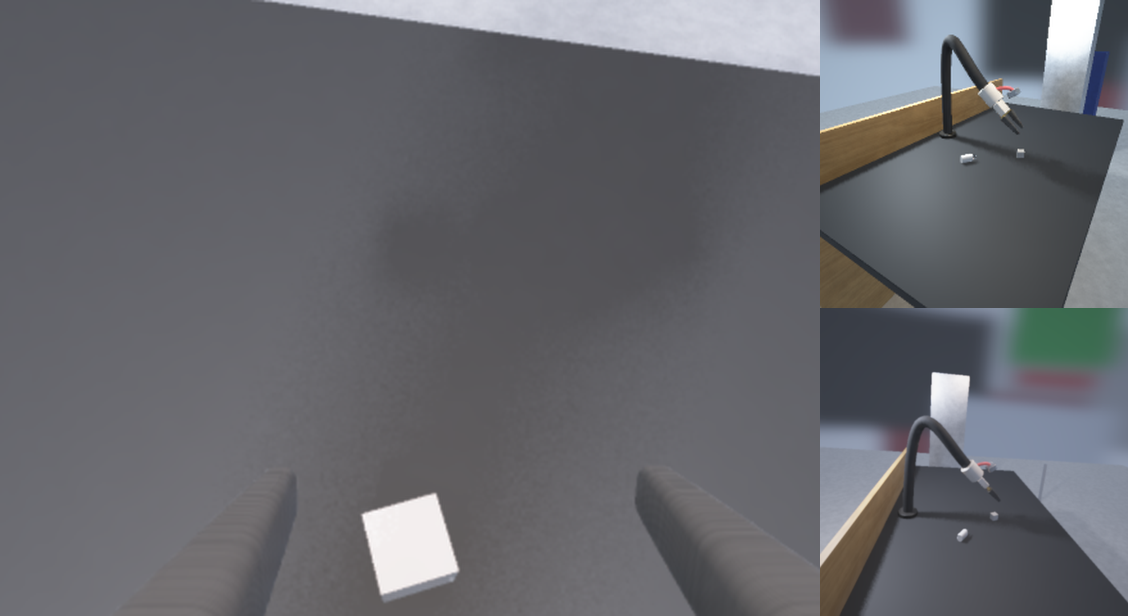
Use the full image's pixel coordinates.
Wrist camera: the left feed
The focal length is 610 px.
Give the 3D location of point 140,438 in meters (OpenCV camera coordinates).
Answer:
(-0.114, 0.056, 0.261)

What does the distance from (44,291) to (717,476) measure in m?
0.318

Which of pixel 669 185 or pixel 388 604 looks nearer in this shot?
pixel 388 604

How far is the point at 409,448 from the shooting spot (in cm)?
25.9

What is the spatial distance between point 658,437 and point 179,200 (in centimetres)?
26.3

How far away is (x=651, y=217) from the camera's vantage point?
0.324 m

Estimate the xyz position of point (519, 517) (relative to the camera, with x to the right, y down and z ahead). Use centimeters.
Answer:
(4.5, 8.4, 24.5)

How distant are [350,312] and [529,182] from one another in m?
0.126

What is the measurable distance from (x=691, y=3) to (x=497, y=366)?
193.2 cm

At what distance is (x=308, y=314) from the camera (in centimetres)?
29.3

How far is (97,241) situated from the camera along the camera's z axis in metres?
0.315

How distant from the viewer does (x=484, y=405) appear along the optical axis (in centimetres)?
27.0

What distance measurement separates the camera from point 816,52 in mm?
1684

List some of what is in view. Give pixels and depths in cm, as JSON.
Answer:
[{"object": "block", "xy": [410, 546], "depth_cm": 21.3}]

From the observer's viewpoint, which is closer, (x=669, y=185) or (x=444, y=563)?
(x=444, y=563)

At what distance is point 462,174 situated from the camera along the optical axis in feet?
1.113

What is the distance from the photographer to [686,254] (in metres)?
0.313
